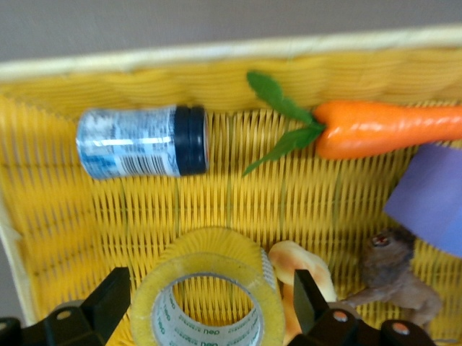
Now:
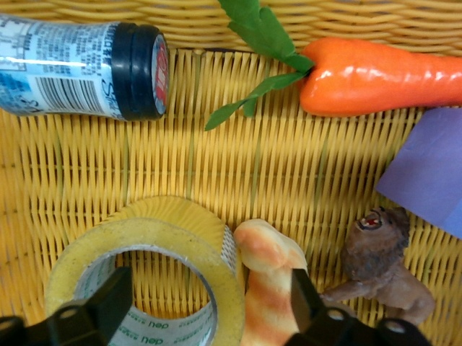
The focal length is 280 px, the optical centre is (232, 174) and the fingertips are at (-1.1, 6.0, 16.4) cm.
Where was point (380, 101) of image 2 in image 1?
[381, 146]
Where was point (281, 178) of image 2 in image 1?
[303, 205]
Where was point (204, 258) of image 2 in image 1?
[251, 280]
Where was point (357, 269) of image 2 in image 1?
[373, 279]
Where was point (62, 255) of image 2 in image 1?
[141, 283]
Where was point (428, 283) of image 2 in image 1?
[437, 285]
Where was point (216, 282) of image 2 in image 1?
[261, 297]
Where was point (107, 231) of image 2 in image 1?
[175, 264]
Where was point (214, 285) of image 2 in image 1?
[259, 300]
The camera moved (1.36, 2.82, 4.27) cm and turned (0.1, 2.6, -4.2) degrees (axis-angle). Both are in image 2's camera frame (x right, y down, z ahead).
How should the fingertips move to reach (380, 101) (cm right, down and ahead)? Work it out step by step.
Match in image 1: (381, 146)
Lens distortion: small
Corrected for the turn = (381, 146) rotated by (-0.1, -2.6, 4.2) degrees = (367, 157)
Shift in y = 157 - 101 = 56 px
Pixels from centre = 157 - 174 = -17 px
Depth = (focal length * move down - pixels from centre * move ahead) / shift = (280 * 2.82 - (-17) * 4.27) / 56 = (789.6 - (-72.59)) / 56 = 862.19 / 56 = 15.4 cm
Right of the camera = (x - centre x) * depth / focal length = (380 - 232) * 15.4 / 280 = 8.1 cm
Down from the camera = (y - centre y) * depth / focal length = (101 - 174) * 15.4 / 280 = -4.0 cm
From the fingertips = (right, down, depth) - fingertips = (8.1, -4.0, 15.4) - (-1.1, 6.0, 16.4) = (9.2, -10.0, -1.0) cm
Between the fingers? no
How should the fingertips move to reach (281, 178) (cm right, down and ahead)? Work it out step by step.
Match in image 1: (303, 205)
Lens distortion: small
Corrected for the turn = (303, 205) rotated by (-0.1, -2.6, 4.2) degrees = (287, 210)
Shift in y = 210 - 178 = 32 px
Pixels from centre = 210 - 174 = 36 px
Depth = (focal length * move down - pixels from centre * move ahead) / shift = (280 * 2.82 - 36 * 4.27) / 32 = (789.6 - 153.72) / 32 = 635.88 / 32 = 19.9 cm
Right of the camera = (x - centre x) * depth / focal length = (281 - 232) * 19.9 / 280 = 3.5 cm
Down from the camera = (y - centre y) * depth / focal length = (178 - 174) * 19.9 / 280 = 0.3 cm
From the fingertips = (right, down, depth) - fingertips = (3.5, 0.3, 19.9) - (-1.1, 6.0, 16.4) = (4.6, -5.7, 3.5) cm
Between the fingers? no
